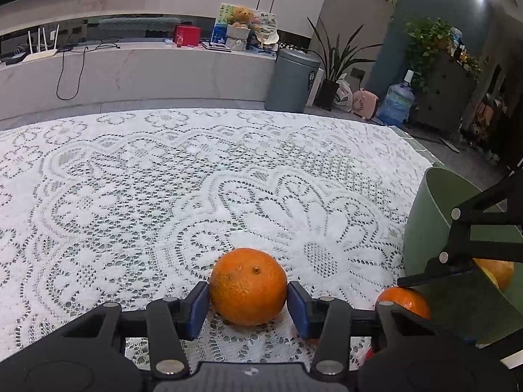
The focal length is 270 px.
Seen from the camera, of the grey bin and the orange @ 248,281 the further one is the grey bin.
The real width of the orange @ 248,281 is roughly 4.3 cm.
